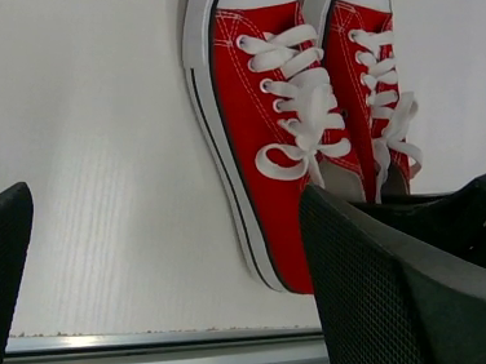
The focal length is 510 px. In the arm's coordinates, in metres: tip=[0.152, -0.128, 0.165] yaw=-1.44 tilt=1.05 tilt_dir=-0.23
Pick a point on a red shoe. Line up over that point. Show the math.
Red shoe: pixel (265, 105)
Spot straight below the gripper: (18, 189)
Offset right in the picture ≈ 0.141 m
Offset up in the picture ≈ 0.052 m
Picture right, in the arm's axes = (cos(yaw), sin(yaw)) = (cos(-1.44), sin(-1.44)) = (0.130, -0.991)
Picture up, in the arm's axes = (-sin(yaw), cos(yaw)) = (0.991, 0.130)
Move = offset right × picture right + offset up × picture up = 0.141 × (0.130, -0.991) + 0.052 × (0.991, 0.130) = (0.070, -0.133) m
Goal = tip + move = (0.152, -0.128) + (0.070, -0.133) = (0.222, -0.261) m
Distance to move = √(0.070² + (-0.133)²) = 0.150 m
Lined up before the move (within 0.02 m)? 0.150 ≥ 0.02, so no
